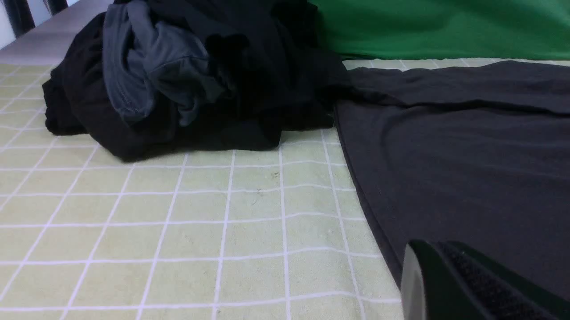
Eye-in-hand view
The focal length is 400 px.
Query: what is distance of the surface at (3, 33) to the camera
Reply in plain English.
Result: The camera is 70 cm from the surface at (3, 33).
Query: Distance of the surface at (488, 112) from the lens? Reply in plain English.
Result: Estimated at 47 cm.
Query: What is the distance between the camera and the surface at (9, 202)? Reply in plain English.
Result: Its depth is about 35 cm.
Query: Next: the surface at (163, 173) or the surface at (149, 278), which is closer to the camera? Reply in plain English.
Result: The surface at (149, 278) is closest.
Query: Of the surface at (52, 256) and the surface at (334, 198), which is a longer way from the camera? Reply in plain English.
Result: The farther one is the surface at (334, 198).
